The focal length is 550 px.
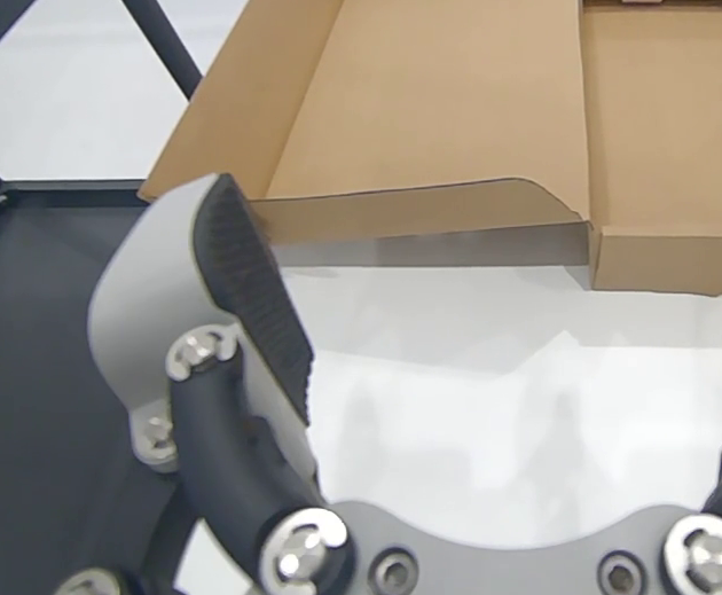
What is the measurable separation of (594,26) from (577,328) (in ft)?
0.934

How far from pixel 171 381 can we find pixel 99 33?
165.5 cm

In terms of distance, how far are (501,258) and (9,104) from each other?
1.450 meters

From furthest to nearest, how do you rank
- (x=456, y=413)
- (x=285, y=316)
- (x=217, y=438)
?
(x=456, y=413) > (x=285, y=316) > (x=217, y=438)

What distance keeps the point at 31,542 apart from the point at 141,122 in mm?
954

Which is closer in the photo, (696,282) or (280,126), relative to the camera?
(696,282)

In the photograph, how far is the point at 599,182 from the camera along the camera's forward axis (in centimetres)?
34.9

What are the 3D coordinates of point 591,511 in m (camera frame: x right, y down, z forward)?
(0.112, 0.106, 0.271)

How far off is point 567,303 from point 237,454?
0.273m

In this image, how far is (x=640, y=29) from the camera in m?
0.407

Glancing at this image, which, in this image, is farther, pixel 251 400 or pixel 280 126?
pixel 280 126

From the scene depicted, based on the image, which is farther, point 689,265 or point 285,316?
point 689,265

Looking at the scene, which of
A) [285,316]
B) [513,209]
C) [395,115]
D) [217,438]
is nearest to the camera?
[217,438]

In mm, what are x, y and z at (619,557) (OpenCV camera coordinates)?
(30, 31, 64)

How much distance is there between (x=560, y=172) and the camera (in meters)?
0.289

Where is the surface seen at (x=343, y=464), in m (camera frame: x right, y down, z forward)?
(-0.008, 0.086, 0.311)

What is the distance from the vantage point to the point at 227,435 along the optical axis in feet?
0.280

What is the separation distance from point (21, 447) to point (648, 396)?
0.555m

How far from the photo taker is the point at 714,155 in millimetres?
337

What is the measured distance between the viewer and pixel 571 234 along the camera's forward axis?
0.332 m

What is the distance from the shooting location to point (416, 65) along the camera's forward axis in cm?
37.8

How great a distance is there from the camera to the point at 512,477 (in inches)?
11.28

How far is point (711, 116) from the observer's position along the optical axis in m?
0.351
